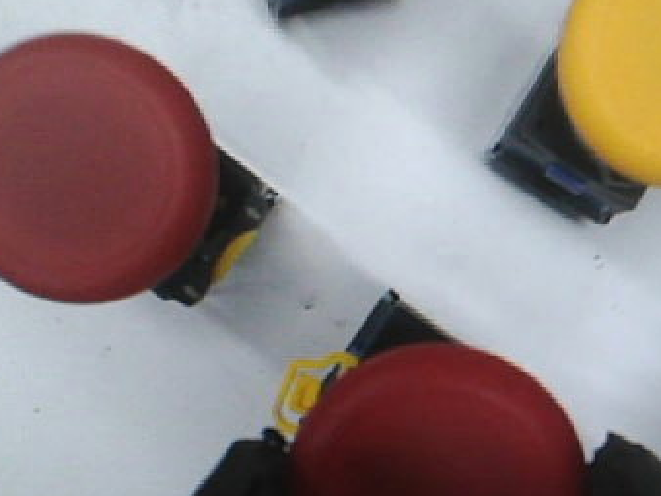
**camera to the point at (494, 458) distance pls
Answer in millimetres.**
Depth: 115 millimetres.

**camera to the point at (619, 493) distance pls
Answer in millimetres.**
Depth: 107 millimetres.

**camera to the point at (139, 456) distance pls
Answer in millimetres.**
Depth: 217 millimetres.

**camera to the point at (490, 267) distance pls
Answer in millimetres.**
Depth: 215 millimetres.

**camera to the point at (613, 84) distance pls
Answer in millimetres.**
Depth: 140 millimetres.

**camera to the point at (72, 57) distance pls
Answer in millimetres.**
Depth: 142 millimetres.

